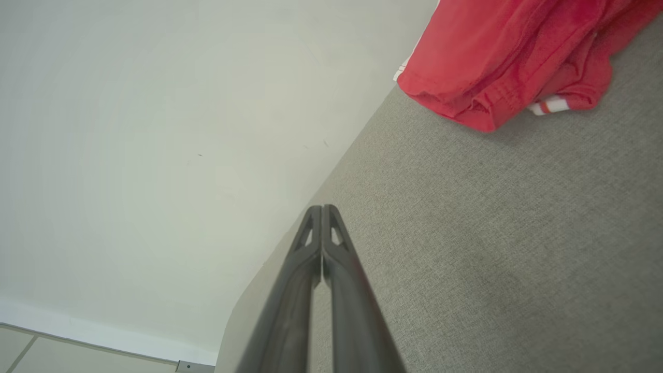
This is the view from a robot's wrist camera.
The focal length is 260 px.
**Question:** The surface at <296, 17> or the surface at <592, 228>: which one is nearer the camera?
**Answer:** The surface at <592, 228>.

**Question:** The surface at <158, 144> or the surface at <187, 56>: which one is nearer the camera?
**Answer:** The surface at <187, 56>.

**Question:** The surface at <527, 221> or the surface at <216, 308>: which one is nearer the camera?
**Answer:** The surface at <527, 221>.

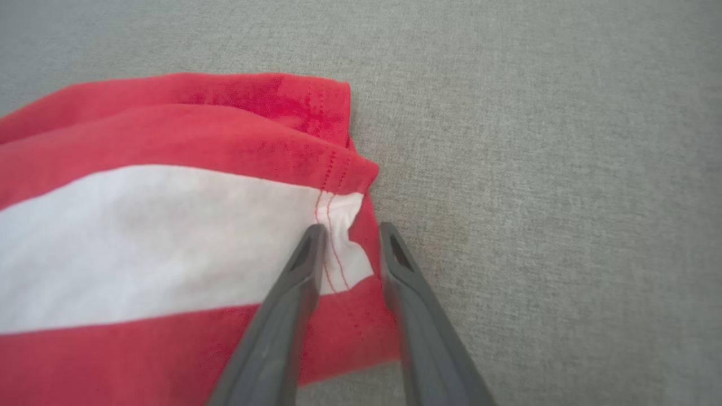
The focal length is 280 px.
**Question:** The surface at <550, 88> or the surface at <399, 34>: which one is nearer the camera?
**Answer:** The surface at <550, 88>.

**Question:** The surface at <548, 97> or the surface at <651, 389>: which one is nearer the camera?
**Answer:** The surface at <651, 389>.

**Question:** The surface at <532, 26> or the surface at <638, 234>: which one is nearer the camera?
**Answer:** The surface at <638, 234>.

